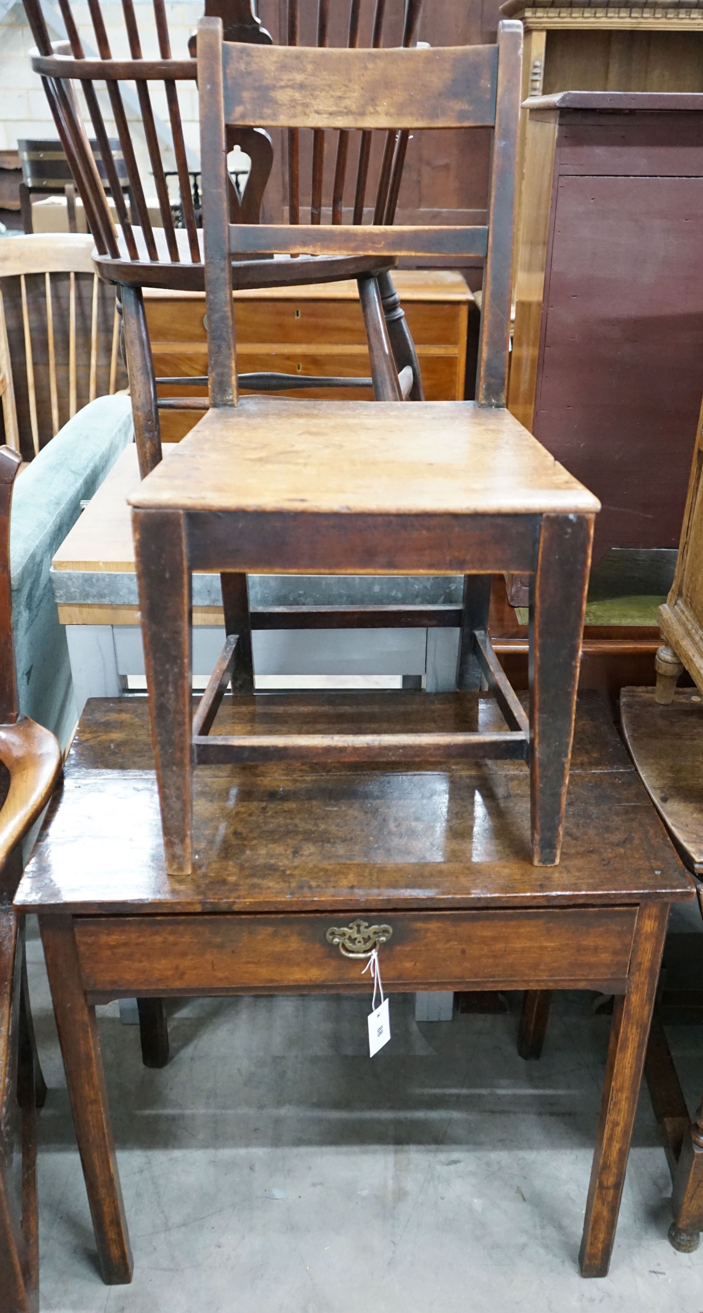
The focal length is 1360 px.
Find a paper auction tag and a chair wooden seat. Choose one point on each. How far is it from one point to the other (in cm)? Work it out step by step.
Paper auction tag: at (380, 1011), depth ~ 153.9 cm
Chair wooden seat: at (362, 464), depth ~ 145.6 cm
Difference across the image ~ 60.8 cm
Depth difference = 153.9 - 145.6 = 8.3 cm
Straight-line distance = sqrt(difference across the image**2 + depth difference**2) = sqrt(60.8**2 + 8.3**2) = 61.4 cm
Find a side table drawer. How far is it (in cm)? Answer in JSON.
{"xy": [326, 966], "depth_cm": 149.5}
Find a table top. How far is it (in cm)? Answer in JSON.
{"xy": [342, 819], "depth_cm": 155.9}
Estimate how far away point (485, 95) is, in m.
1.639
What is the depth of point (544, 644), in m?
1.390
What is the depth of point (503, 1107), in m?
1.940
